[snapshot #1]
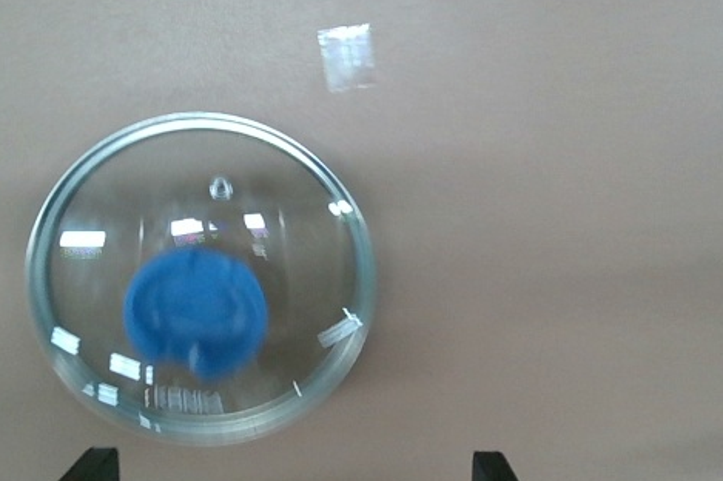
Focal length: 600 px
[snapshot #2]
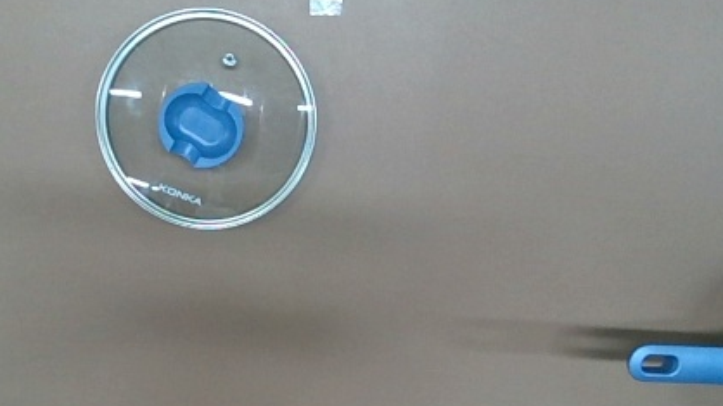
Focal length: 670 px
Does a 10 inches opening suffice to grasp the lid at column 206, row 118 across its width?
yes
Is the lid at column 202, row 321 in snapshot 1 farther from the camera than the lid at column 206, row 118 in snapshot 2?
no
